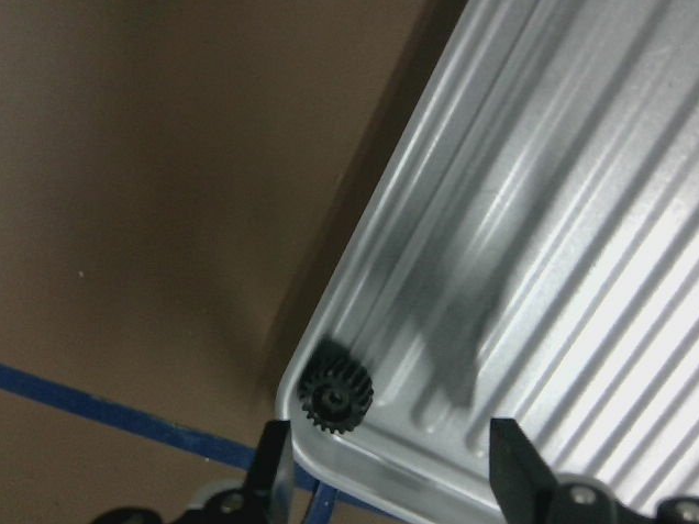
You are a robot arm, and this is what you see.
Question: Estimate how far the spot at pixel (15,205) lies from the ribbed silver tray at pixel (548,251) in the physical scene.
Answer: 167 mm.

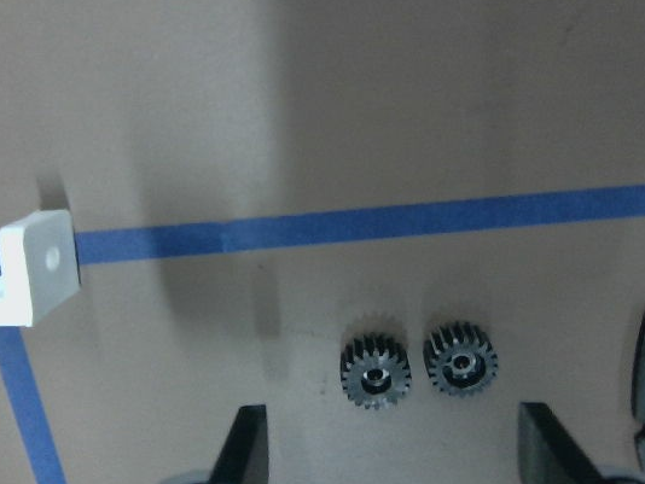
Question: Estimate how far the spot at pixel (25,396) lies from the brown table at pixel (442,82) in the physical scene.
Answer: 161 mm.

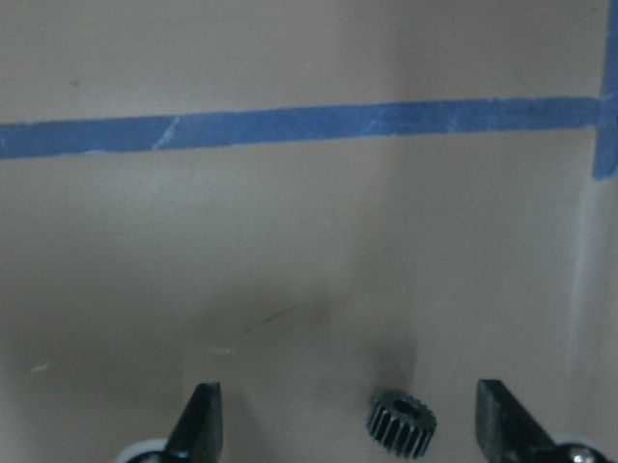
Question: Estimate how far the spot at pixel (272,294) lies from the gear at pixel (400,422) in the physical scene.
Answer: 60 mm.

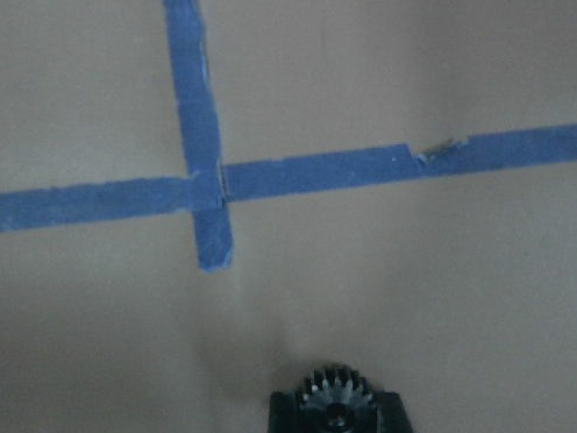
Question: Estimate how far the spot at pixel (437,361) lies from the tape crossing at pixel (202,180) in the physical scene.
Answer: 84 mm.

